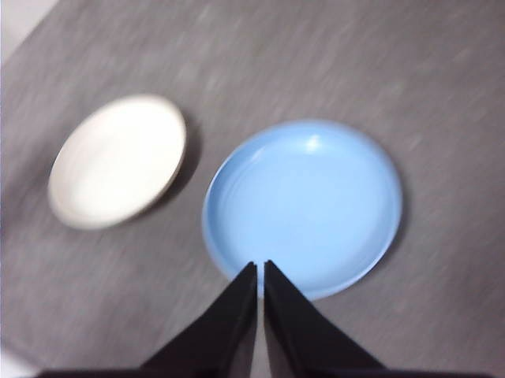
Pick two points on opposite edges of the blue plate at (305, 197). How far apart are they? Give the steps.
Actual size ≈ 20.1 cm
Edges: (206, 195), (399, 220)
Apparent size = √((399 − 206)² + (220 − 195)²) = 195 px
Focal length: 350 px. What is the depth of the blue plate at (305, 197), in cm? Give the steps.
Distance from the camera = focal length × actual size / apparent size = 350 × 20.1 / 195 = 36.1 cm
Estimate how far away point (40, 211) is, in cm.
49.8
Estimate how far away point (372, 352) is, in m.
0.30
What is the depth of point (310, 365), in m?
0.07
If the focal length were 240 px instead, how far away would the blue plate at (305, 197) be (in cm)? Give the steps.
Distance from the camera = focal length × actual size / apparent size = 240 × 20.1 / 195 = 24.7 cm
